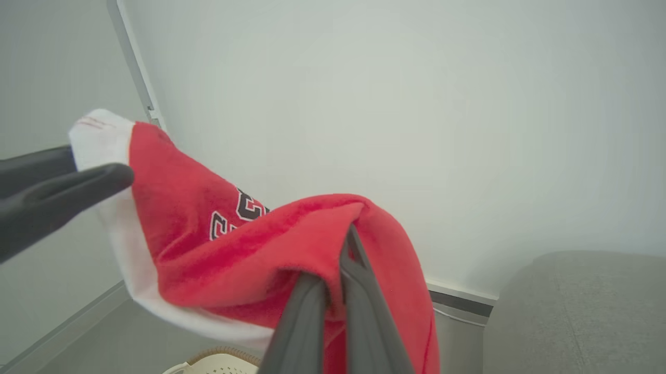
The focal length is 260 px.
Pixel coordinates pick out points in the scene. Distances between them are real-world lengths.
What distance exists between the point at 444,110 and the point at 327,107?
239 mm

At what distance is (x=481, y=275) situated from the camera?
61.3 cm

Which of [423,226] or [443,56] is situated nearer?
[443,56]

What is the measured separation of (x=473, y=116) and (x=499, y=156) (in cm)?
8.9

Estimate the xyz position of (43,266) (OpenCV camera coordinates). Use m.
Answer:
(-0.685, 0.141, 0.577)

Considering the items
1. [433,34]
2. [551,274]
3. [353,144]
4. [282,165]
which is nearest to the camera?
[551,274]

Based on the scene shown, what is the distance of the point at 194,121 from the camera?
742 mm

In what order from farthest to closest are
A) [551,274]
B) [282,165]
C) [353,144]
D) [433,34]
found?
[282,165] > [353,144] > [433,34] > [551,274]

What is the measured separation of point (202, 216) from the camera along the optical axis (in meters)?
0.137

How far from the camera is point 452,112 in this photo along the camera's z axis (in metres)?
0.463

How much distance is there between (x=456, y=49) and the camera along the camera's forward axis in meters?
0.412

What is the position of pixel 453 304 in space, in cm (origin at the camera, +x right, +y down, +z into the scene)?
(32.6, 25.8, 68.0)

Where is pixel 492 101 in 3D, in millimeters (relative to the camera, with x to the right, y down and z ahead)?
(271, -181, 427)

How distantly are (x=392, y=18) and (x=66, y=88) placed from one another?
729mm

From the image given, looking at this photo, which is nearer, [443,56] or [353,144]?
[443,56]

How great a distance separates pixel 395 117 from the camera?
507 mm

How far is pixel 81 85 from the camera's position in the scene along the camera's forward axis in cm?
58.5

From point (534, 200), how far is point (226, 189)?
1.814 ft

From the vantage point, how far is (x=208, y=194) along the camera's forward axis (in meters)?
0.143

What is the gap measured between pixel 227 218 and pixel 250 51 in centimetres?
55.8

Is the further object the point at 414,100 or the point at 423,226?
the point at 423,226

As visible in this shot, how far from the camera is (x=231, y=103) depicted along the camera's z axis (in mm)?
656

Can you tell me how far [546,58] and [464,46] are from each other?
0.392 feet
